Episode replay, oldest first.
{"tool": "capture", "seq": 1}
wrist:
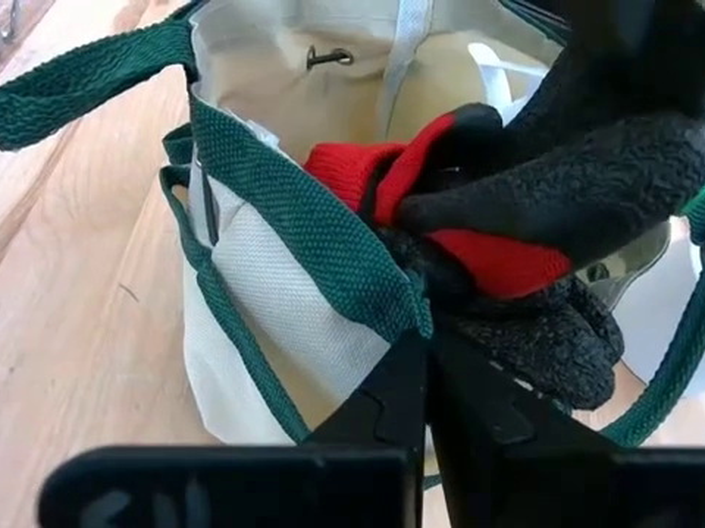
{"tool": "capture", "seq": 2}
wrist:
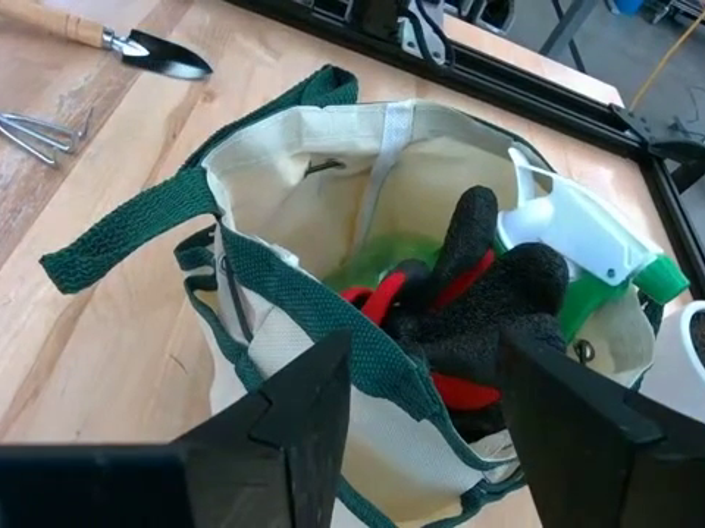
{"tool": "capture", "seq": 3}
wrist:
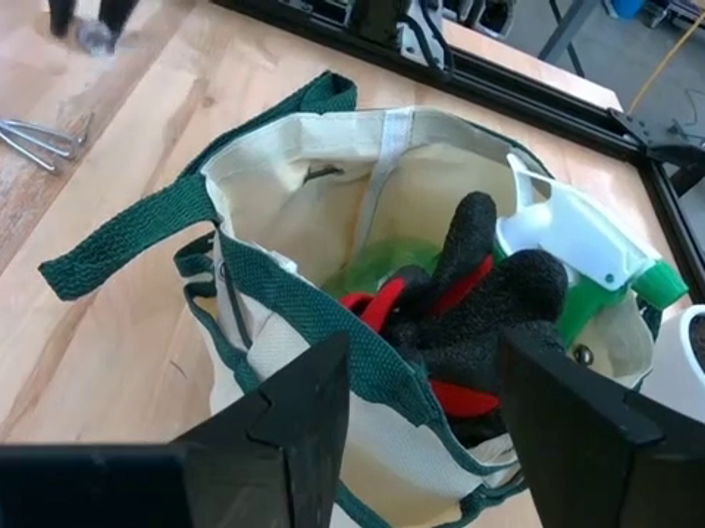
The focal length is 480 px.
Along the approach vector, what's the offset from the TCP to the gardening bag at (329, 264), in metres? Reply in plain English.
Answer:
Around 0.126 meters to go.
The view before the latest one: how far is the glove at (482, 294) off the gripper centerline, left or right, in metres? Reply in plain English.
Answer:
0.027 meters to the right, approximately.
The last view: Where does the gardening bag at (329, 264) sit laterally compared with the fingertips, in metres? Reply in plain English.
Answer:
Probably 0.033 meters to the left.
